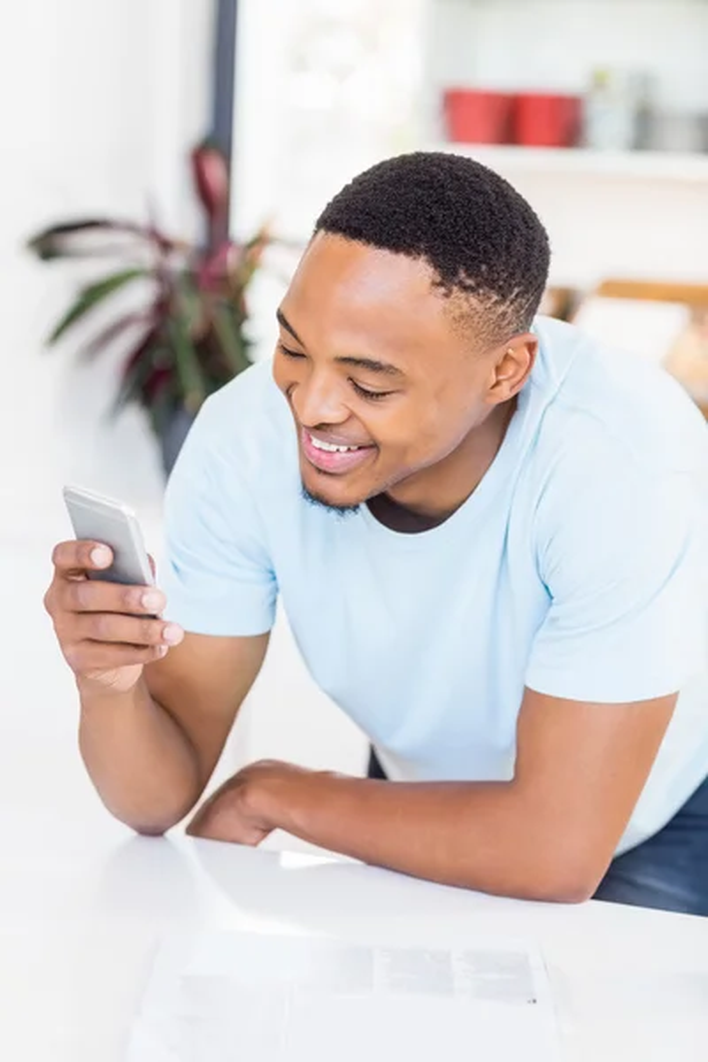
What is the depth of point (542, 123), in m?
3.184
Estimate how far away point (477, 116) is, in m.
3.199
